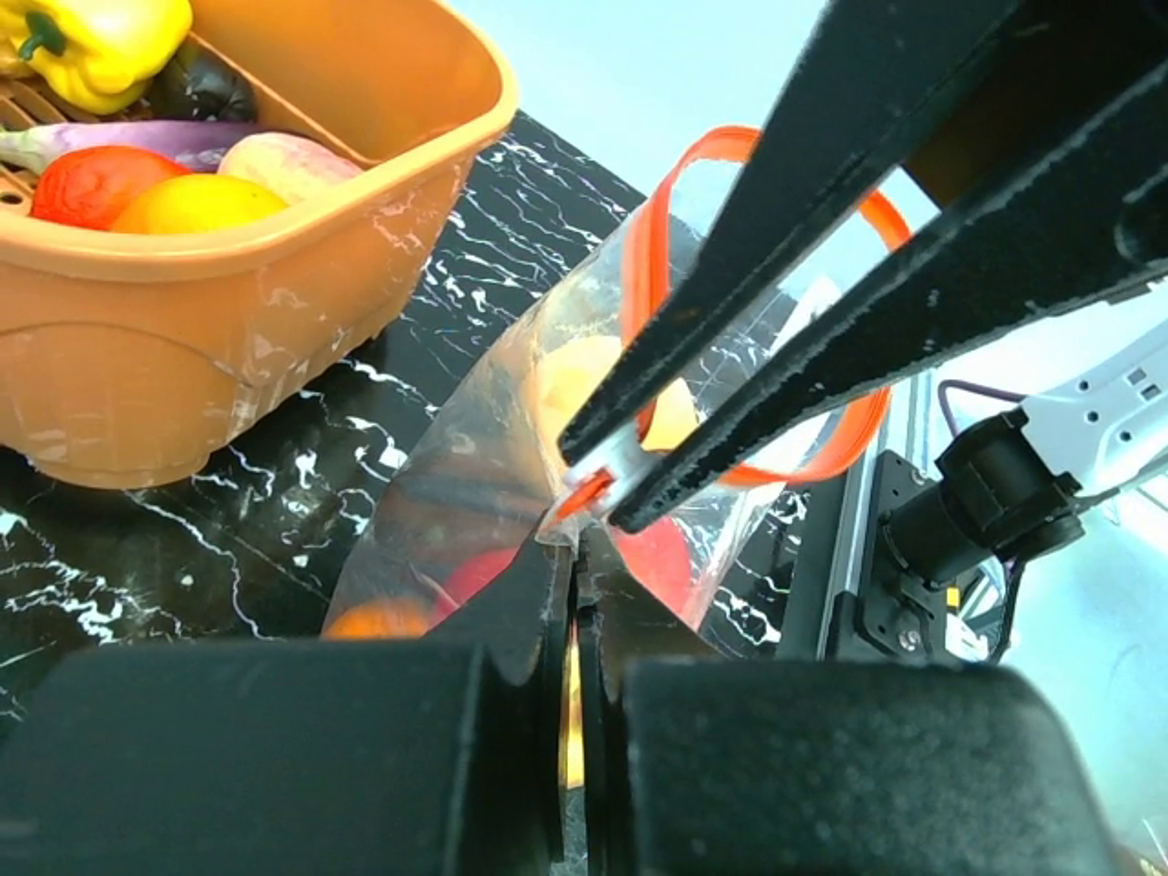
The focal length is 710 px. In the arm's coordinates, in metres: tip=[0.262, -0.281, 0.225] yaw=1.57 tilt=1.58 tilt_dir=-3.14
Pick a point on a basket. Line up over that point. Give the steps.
Basket: pixel (148, 347)
Where the gripper would land: (577, 536)
Error right in the picture ≈ -0.119 m
Error up in the picture ≈ 0.098 m
Picture right, in the arm's axes = (cos(yaw), sin(yaw)) = (cos(1.57), sin(1.57)) = (0.001, 1.000)
Picture up, in the arm's axes = (-sin(yaw), cos(yaw)) = (-1.000, 0.001)
Move = error right × picture right + error up × picture up = -0.119 × (0.001, 1.000) + 0.098 × (-1.000, 0.001) = (-0.098, -0.119) m
New position = tip + move = (0.262, -0.281) + (-0.098, -0.119) = (0.164, -0.400) m
Length of the move = √((-0.098)² + (-0.119)²) = 0.154 m
Already lined up (within 0.02 m)? 0.154 ≥ 0.02, so no
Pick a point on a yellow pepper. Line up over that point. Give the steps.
Yellow pepper: pixel (99, 50)
Where the gripper would land: (577, 536)
Error right in the picture ≈ -0.221 m
Error up in the picture ≈ 0.306 m
Picture right, in the arm's axes = (cos(yaw), sin(yaw)) = (cos(1.57), sin(1.57)) = (0.001, 1.000)
Picture up, in the arm's axes = (-sin(yaw), cos(yaw)) = (-1.000, 0.001)
Move = error right × picture right + error up × picture up = -0.221 × (0.001, 1.000) + 0.306 × (-1.000, 0.001) = (-0.306, -0.221) m
New position = tip + move = (0.262, -0.281) + (-0.306, -0.221) = (-0.044, -0.502) m
Length of the move = √((-0.306)² + (-0.221)²) = 0.377 m
Already lined up (within 0.02 m)? 0.377 ≥ 0.02, so no
